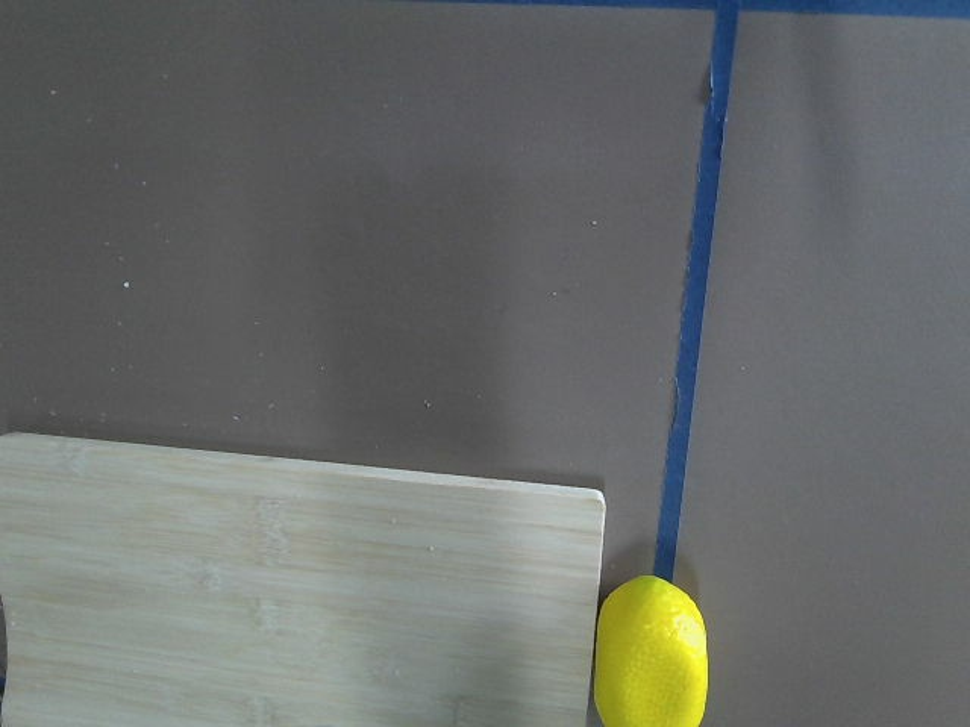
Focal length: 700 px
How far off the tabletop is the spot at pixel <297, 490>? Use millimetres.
16
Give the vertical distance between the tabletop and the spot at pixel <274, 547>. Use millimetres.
17
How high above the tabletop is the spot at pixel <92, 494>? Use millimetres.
17
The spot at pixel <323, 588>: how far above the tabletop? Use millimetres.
17
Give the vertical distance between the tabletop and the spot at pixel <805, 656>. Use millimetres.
0
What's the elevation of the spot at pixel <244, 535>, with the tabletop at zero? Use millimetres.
17
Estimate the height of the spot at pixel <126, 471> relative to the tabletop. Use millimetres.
17
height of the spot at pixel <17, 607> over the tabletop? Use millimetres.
19
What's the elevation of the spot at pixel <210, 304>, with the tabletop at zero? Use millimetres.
0
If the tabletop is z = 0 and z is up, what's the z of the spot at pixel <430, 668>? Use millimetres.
17
